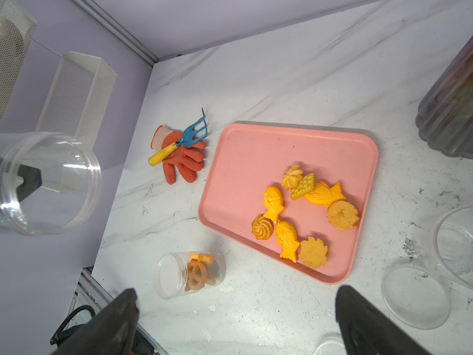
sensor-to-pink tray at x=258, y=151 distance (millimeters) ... 426
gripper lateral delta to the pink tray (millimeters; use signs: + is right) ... 44
